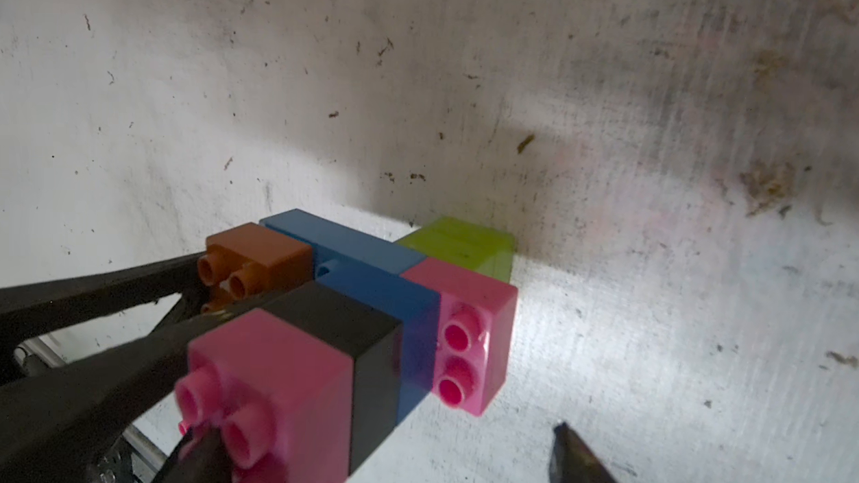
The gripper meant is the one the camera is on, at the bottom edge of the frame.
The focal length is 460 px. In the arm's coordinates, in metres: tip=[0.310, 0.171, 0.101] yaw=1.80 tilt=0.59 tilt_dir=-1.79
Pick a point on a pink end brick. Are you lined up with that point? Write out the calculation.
Pink end brick: pixel (286, 422)
Where the gripper would land: (475, 356)
Offset right in the picture ≈ -0.017 m
Offset up in the picture ≈ 0.011 m (measured in the arm's xy plane; from this camera angle, the point appears below the landing spot)
Picture right, in the arm's axes = (cos(yaw), sin(yaw)) = (cos(1.80), sin(1.80)) = (-0.227, 0.974)
Picture up, in the arm's axes = (-sin(yaw), cos(yaw)) = (-0.974, -0.227)
Move = offset right * picture right + offset up * picture up = -0.017 * (-0.227, 0.974) + 0.011 * (-0.974, -0.227) = (-0.007, -0.019) m
Goal = tip + move = (0.310, 0.171) + (-0.007, -0.019) = (0.303, 0.152) m
Length of the move = sqrt((-0.007)^2 + (-0.019)^2) = 0.02025 m
Lined up (within 0.02 m)? 0.02025 >= 0.02, so no
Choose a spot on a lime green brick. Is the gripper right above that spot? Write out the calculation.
Lime green brick: pixel (464, 244)
Where the gripper would land: (475, 356)
Offset right in the picture ≈ -0.021 m
Offset up in the picture ≈ 0.017 m
Picture right, in the arm's axes = (cos(yaw), sin(yaw)) = (cos(1.80), sin(1.80)) = (-0.227, 0.974)
Picture up, in the arm's axes = (-sin(yaw), cos(yaw)) = (-0.974, -0.227)
Move = offset right * picture right + offset up * picture up = -0.021 * (-0.227, 0.974) + 0.017 * (-0.974, -0.227) = (-0.012, -0.024) m
Goal = tip + move = (0.310, 0.171) + (-0.012, -0.024) = (0.298, 0.147) m
Length of the move = sqrt((-0.012)^2 + (-0.024)^2) = 0.027 m
Lined up (within 0.02 m)? 0.027 >= 0.02, so no
